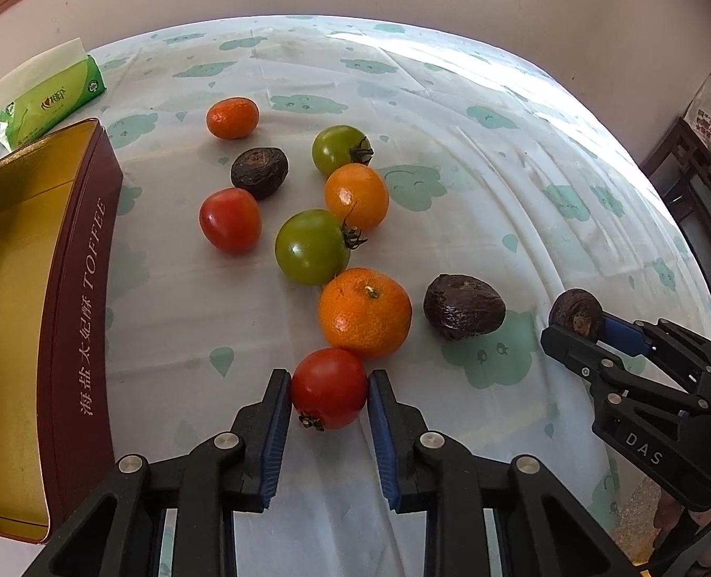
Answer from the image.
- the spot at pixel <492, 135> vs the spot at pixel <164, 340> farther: The spot at pixel <492, 135>
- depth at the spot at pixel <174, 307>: 5.6 inches
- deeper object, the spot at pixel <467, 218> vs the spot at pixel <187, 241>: The spot at pixel <467, 218>
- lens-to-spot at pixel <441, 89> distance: 12.4 inches
